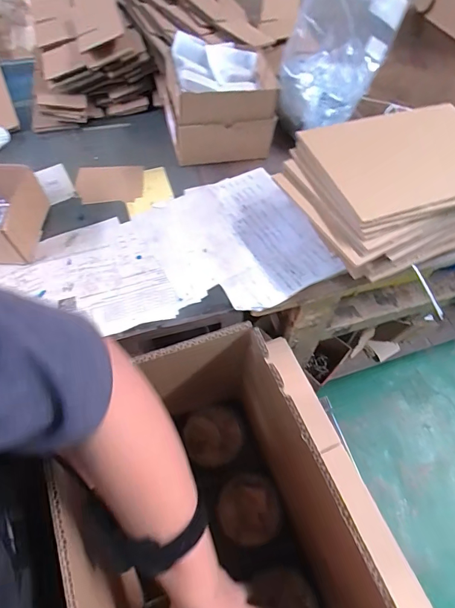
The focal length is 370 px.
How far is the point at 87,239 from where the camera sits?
2.206ft

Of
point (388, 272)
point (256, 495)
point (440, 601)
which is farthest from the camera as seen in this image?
point (440, 601)

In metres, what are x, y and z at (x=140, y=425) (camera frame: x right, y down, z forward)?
(-0.062, 0.086, 0.265)

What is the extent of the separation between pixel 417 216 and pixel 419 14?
3.232 feet

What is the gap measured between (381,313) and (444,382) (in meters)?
0.730

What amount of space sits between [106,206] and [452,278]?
811 millimetres

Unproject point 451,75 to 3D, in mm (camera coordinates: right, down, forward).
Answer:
(586, -599, 984)

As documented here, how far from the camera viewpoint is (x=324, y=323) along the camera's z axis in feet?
2.620

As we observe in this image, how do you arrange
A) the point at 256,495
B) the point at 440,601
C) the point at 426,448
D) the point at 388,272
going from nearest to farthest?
1. the point at 256,495
2. the point at 388,272
3. the point at 440,601
4. the point at 426,448

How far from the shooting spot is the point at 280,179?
0.627 metres

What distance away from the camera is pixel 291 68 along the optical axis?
0.779 m

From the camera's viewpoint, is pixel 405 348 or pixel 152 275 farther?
pixel 405 348

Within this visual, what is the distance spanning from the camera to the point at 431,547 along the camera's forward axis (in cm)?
108.6

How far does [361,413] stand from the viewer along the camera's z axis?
1.273 m

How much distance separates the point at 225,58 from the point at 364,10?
0.270 m

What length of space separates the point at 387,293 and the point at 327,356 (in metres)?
0.279

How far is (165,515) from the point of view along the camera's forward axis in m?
0.278

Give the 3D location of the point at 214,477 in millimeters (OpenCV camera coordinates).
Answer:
(-19, 260, 563)

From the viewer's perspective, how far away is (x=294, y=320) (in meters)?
0.746

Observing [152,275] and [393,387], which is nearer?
[152,275]

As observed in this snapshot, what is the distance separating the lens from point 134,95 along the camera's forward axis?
0.837m

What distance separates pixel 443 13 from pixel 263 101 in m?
0.825
